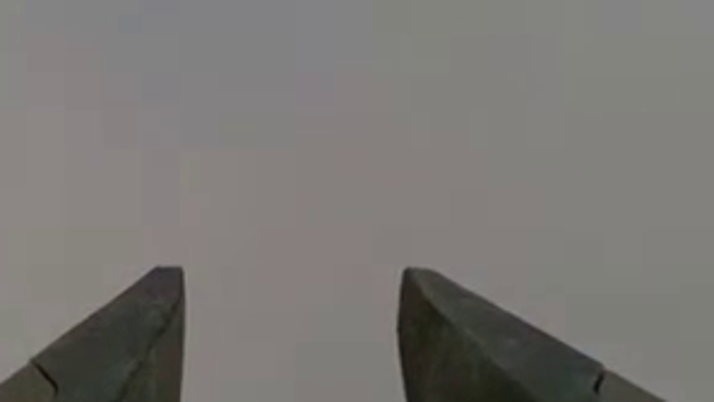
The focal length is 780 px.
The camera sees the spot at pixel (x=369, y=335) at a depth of 0.266 metres.
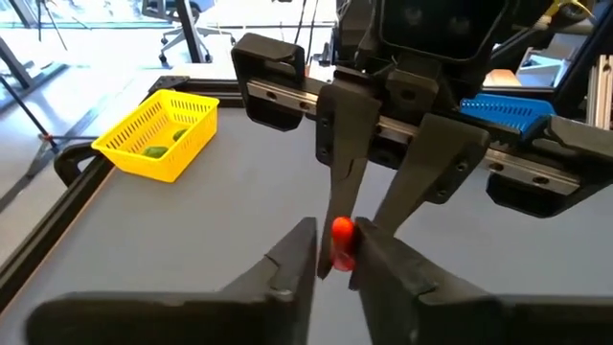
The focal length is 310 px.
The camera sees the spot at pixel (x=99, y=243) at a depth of 0.363 metres.
